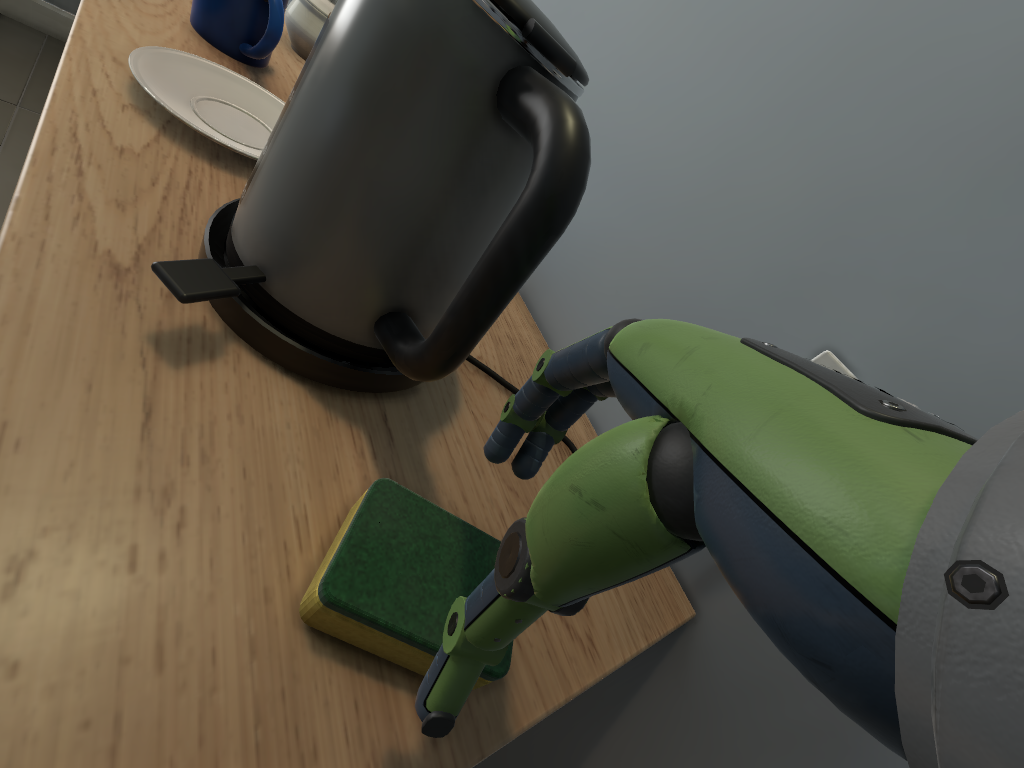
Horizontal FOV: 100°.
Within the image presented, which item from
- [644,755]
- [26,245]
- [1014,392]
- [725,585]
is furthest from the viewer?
[644,755]

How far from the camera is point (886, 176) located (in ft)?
0.977

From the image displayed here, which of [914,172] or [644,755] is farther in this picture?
[644,755]

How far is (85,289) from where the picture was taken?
0.218m

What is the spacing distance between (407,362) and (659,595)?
0.277 meters

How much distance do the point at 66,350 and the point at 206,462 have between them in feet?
0.261

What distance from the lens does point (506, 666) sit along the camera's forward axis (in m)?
0.195

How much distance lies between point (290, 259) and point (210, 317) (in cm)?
6.6

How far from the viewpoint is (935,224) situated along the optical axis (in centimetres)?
27.8

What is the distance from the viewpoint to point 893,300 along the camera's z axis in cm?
28.9

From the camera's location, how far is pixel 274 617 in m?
0.181

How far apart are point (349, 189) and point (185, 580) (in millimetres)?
187

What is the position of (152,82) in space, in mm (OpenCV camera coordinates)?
(-279, -234, 331)

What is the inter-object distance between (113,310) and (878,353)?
1.515 ft

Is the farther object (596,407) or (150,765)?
(596,407)

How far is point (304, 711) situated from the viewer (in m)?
0.168

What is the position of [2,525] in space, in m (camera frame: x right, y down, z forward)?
(-0.179, 0.050, 0.150)

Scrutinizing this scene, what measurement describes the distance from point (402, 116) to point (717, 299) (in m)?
0.294

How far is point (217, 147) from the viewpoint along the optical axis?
0.357 m

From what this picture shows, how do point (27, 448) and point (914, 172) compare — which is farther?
point (914, 172)

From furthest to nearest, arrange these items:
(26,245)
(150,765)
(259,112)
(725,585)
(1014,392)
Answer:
(259,112), (725,585), (1014,392), (26,245), (150,765)

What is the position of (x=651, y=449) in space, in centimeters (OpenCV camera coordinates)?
(2.7, 1.2, 8.1)

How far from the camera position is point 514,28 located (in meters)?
0.179
